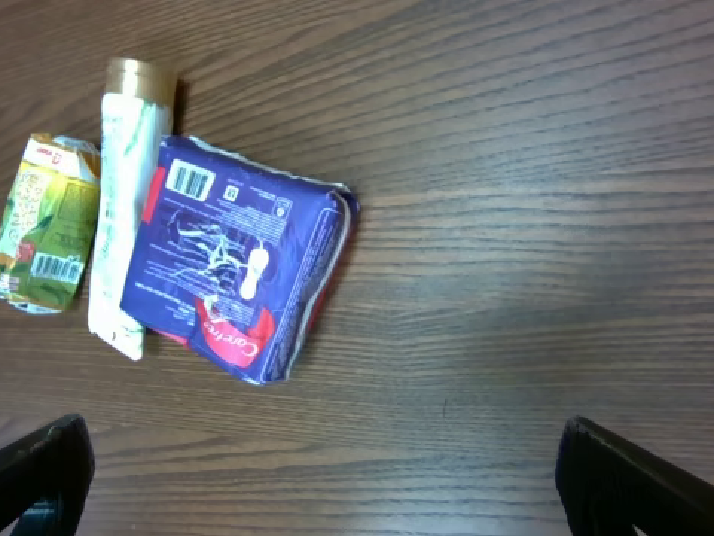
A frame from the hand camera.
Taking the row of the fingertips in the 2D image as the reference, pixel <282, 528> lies below it.
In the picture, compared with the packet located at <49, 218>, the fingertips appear lower.
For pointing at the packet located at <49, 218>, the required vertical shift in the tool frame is down.
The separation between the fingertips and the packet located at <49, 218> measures 344 mm.
